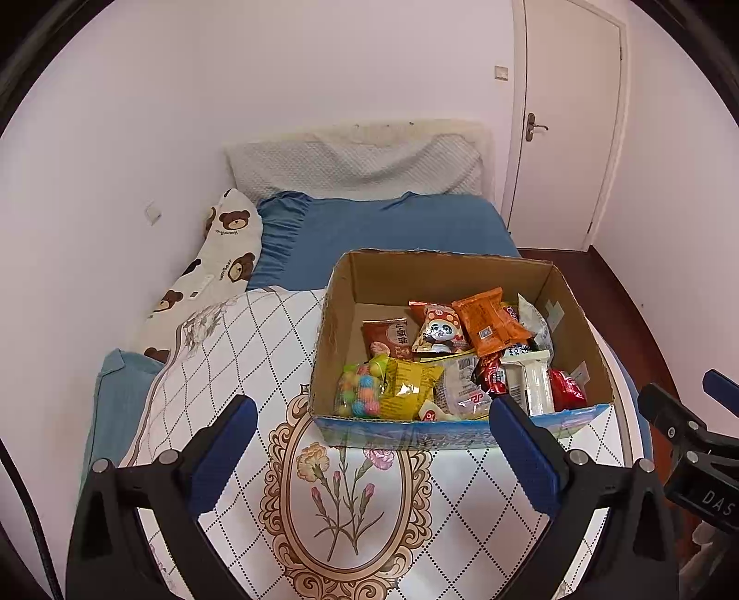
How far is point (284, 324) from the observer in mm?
447

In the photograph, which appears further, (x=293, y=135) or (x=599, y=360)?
(x=293, y=135)

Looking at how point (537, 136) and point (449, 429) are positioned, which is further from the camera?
point (537, 136)

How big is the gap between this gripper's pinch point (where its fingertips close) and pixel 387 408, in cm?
19.3

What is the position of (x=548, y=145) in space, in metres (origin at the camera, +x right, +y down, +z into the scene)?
(1.071, -1.001, 1.259)

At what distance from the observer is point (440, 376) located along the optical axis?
13.29 inches

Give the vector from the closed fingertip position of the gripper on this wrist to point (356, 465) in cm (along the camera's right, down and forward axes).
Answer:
(-1.8, 15.1, 17.6)

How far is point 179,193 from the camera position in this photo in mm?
1018

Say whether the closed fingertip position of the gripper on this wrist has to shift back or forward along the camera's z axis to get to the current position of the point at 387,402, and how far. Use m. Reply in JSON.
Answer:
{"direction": "forward", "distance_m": 0.178}

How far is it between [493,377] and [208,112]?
1.758 metres

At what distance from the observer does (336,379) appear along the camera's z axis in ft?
1.115

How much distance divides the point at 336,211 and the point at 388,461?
1320mm

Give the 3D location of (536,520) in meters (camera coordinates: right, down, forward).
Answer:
(0.197, 0.249, 0.224)

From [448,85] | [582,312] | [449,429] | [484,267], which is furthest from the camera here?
[448,85]

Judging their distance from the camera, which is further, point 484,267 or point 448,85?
point 448,85

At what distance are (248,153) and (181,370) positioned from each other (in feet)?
4.644

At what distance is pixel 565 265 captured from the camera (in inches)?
65.96

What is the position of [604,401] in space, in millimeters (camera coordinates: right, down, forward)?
(271, 105, 234)

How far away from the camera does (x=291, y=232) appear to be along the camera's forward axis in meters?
1.314

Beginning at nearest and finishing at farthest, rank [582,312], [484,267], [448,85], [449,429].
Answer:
1. [449,429]
2. [582,312]
3. [484,267]
4. [448,85]

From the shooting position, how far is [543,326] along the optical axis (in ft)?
1.125

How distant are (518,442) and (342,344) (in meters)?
0.308

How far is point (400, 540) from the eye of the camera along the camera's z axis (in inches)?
9.73

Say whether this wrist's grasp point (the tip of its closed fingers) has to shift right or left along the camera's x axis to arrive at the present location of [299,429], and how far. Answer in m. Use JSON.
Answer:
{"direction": "left", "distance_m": 0.092}

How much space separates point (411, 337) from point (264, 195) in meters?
1.501

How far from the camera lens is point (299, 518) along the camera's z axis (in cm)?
26.8

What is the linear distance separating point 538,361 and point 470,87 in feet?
4.926
